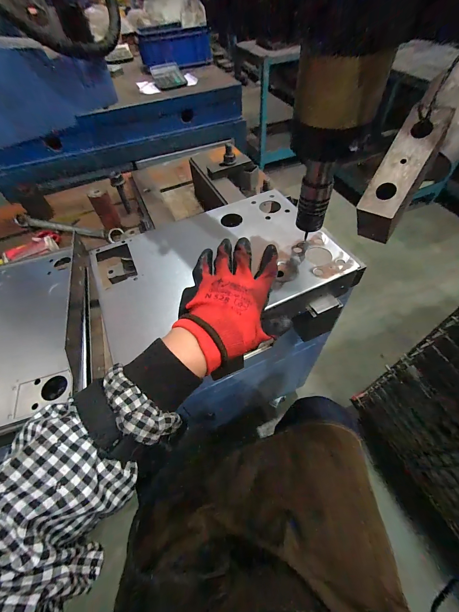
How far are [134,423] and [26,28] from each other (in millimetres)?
677

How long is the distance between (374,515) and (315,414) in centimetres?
16.9

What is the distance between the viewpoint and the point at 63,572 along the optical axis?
0.163 m

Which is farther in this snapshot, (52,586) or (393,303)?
(393,303)

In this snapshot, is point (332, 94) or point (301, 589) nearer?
point (332, 94)

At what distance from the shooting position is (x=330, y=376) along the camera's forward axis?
1.169m

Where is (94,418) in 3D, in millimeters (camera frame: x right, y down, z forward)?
(-103, 86, 197)

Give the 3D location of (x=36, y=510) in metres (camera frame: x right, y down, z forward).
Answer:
(-0.117, 0.123, 0.155)

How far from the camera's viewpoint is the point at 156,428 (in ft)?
0.627

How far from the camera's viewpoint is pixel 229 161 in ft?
1.738

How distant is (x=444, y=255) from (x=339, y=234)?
20.65 inches

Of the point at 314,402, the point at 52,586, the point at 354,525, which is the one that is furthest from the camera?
the point at 314,402

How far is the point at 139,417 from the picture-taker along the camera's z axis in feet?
0.618

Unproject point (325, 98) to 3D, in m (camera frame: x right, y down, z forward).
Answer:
(0.075, -0.163, 0.201)

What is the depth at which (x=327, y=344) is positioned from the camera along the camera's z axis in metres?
1.227

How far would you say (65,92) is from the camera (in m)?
0.528

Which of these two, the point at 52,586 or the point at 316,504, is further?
the point at 316,504

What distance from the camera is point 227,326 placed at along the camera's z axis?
238 millimetres

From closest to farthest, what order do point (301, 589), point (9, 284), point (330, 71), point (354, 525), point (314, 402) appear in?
point (330, 71) → point (301, 589) → point (354, 525) → point (9, 284) → point (314, 402)

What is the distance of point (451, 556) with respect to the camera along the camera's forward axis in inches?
29.21

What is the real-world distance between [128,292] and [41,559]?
23.2cm

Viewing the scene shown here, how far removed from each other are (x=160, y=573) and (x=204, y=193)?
28.53 inches

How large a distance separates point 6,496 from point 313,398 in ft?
1.707
